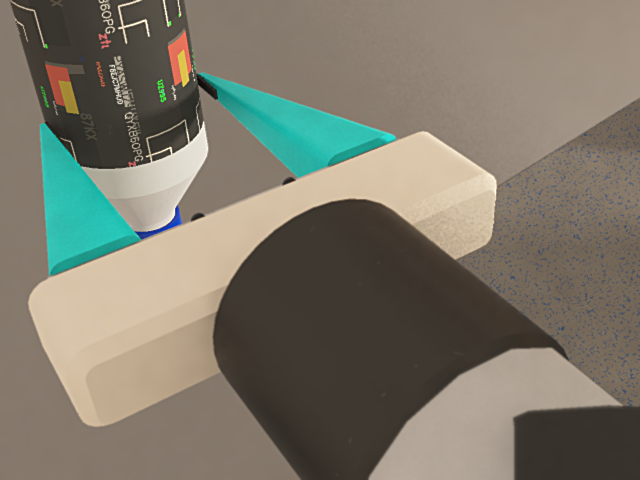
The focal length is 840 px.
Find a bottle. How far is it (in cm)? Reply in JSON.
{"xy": [120, 98], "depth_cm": 32.9}
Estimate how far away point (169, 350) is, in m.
0.23
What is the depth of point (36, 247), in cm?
173.9
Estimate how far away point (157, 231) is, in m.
0.39
